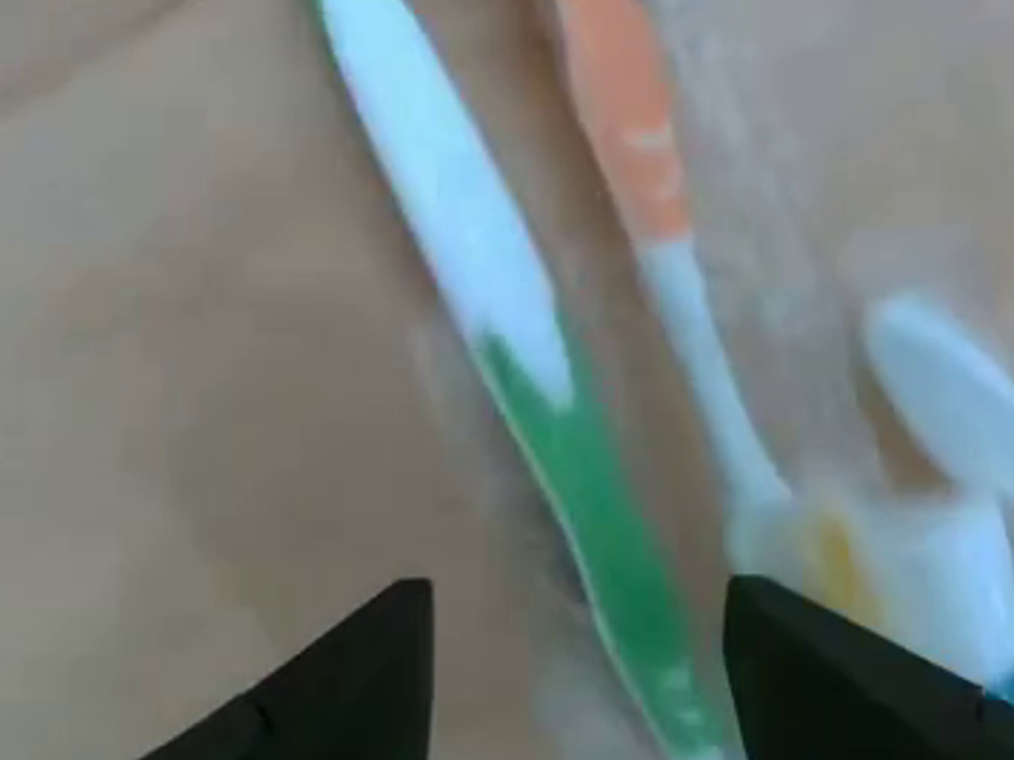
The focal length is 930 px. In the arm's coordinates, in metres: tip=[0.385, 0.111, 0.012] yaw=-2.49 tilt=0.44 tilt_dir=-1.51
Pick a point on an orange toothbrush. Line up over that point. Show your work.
Orange toothbrush: pixel (632, 135)
Going straight down, the gripper lands at: (537, 590)
Error right in the picture ≈ 0.012 m
Error up in the picture ≈ 0.062 m
Picture right, in the arm's axes = (cos(yaw), sin(yaw)) = (cos(-2.49), sin(-2.49)) = (-0.795, -0.606)
Picture up, in the arm's axes = (-sin(yaw), cos(yaw)) = (0.606, -0.795)
Move = error right × picture right + error up × picture up = 0.012 × (-0.795, -0.606) + 0.062 × (0.606, -0.795) = (0.028, -0.057) m
Target = tip + move = (0.385, 0.111) + (0.028, -0.057) = (0.413, 0.054) m
Length of the move = √(0.028² + (-0.057)²) = 0.064 m
Lined up before the move (within 0.02 m)? 0.064 ≥ 0.02, so no
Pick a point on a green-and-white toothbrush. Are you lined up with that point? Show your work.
Green-and-white toothbrush: pixel (489, 352)
Going straight down, the gripper lands at: (537, 590)
Error right in the picture ≈ -0.007 m
Error up in the picture ≈ 0.032 m
Picture right, in the arm's axes = (cos(yaw), sin(yaw)) = (cos(-2.49), sin(-2.49)) = (-0.795, -0.606)
Picture up, in the arm's axes = (-sin(yaw), cos(yaw)) = (0.606, -0.795)
Move = error right × picture right + error up × picture up = -0.007 × (-0.795, -0.606) + 0.032 × (0.606, -0.795) = (0.025, -0.021) m
Target = tip + move = (0.385, 0.111) + (0.025, -0.021) = (0.410, 0.090) m
Length of the move = √(0.025² + (-0.021)²) = 0.033 m
Lined up (within 0.02 m)? 0.033 ≥ 0.02, so no
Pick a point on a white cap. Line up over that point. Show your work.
White cap: pixel (944, 578)
Going straight down, the gripper lands at: (537, 590)
Error right in the picture ≈ 0.060 m
Error up in the picture ≈ 0.001 m
Picture right, in the arm's axes = (cos(yaw), sin(yaw)) = (cos(-2.49), sin(-2.49)) = (-0.795, -0.606)
Picture up, in the arm's axes = (-sin(yaw), cos(yaw)) = (0.606, -0.795)
Move = error right × picture right + error up × picture up = 0.060 × (-0.795, -0.606) + 0.001 × (0.606, -0.795) = (-0.047, -0.037) m
Target = tip + move = (0.385, 0.111) + (-0.047, -0.037) = (0.338, 0.074) m
Length of the move = √((-0.047)² + (-0.037)²) = 0.060 m
Lined up before the move (within 0.02 m)? 0.060 ≥ 0.02, so no
